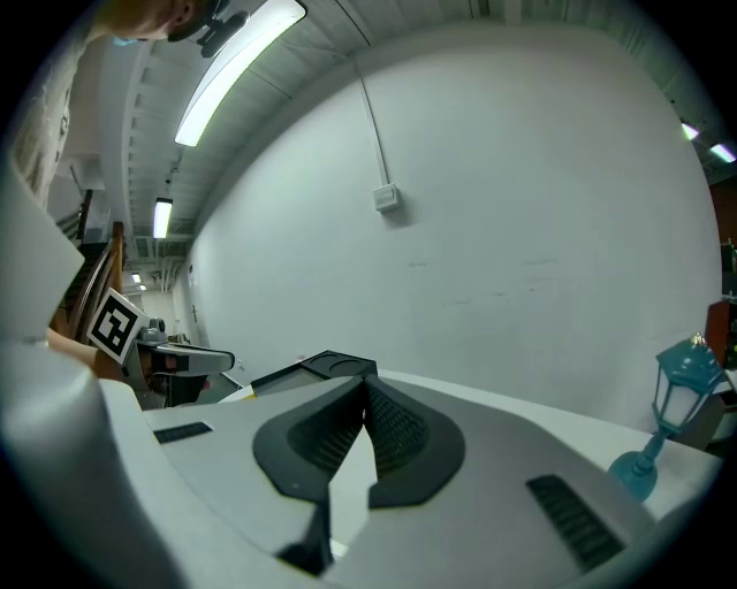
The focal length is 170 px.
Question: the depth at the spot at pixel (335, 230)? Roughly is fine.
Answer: 77 cm

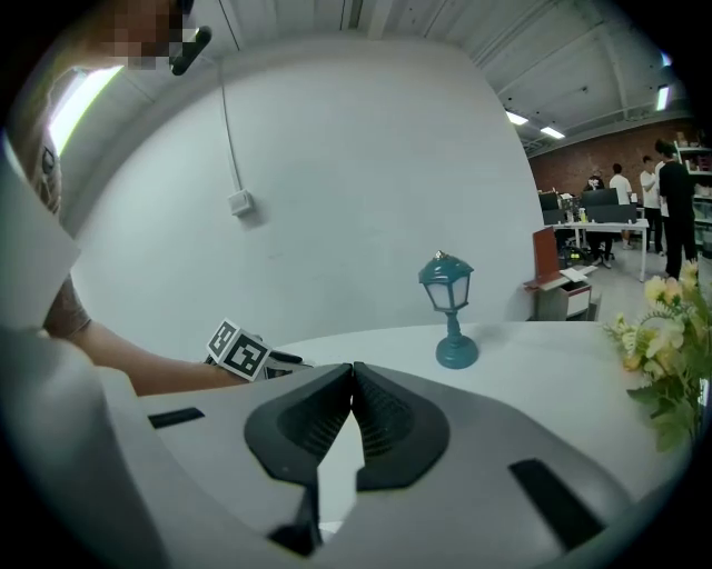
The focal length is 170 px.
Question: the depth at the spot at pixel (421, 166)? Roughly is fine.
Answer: 71 cm

